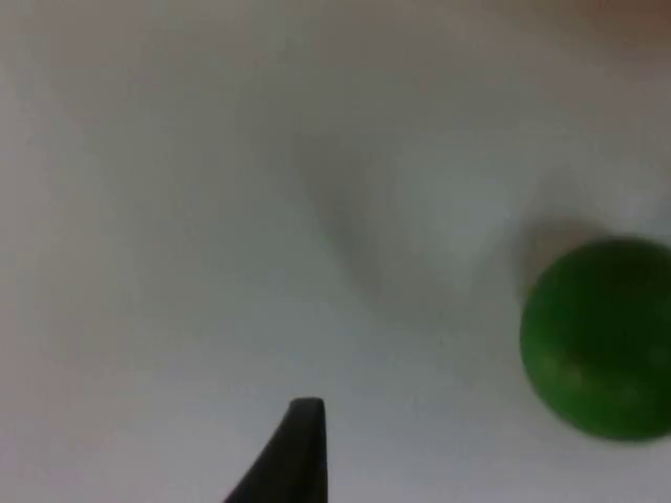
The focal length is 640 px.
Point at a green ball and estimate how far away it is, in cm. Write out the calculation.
Pixel: (594, 340)
Edges: (596, 242), (596, 435)
Apparent size = 435 - 242 = 193 px
Real size ≈ 4.2 cm
Distance = focal length * real size / apparent size = 640 * 4.2 / 193 = 13.9 cm
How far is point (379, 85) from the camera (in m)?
0.156
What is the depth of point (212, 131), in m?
0.161
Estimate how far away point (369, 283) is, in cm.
16.6
